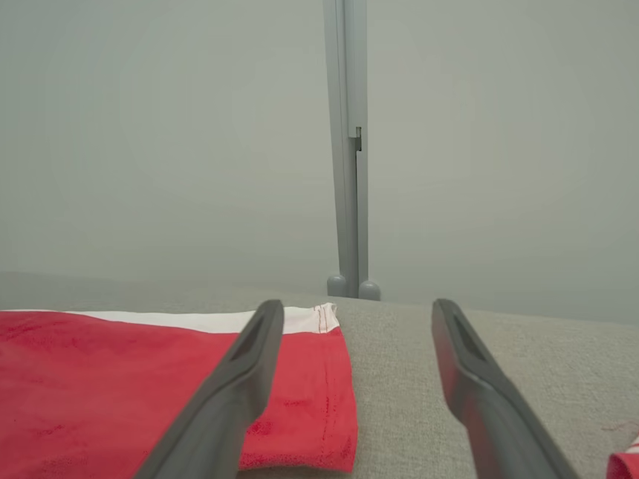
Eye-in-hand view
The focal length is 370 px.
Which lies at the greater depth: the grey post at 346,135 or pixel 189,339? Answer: The grey post at 346,135 is deeper.
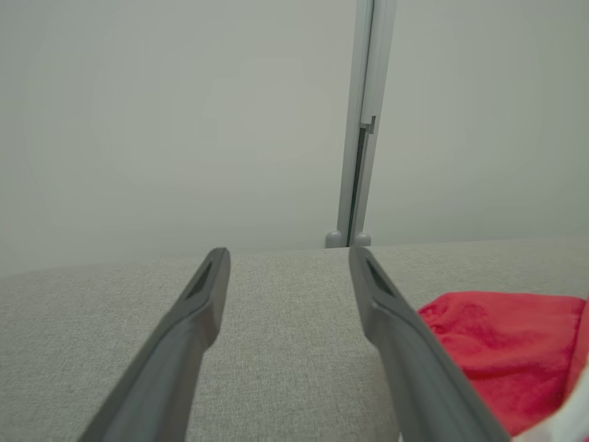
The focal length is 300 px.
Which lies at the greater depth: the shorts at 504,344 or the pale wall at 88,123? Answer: The pale wall is deeper.
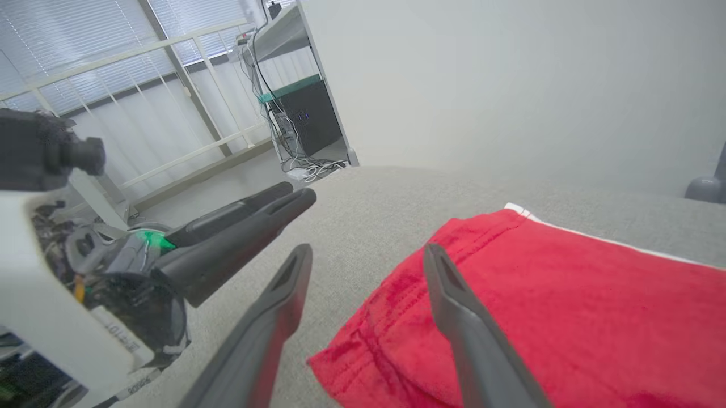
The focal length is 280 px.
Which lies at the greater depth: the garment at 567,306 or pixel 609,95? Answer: Pixel 609,95 is deeper.
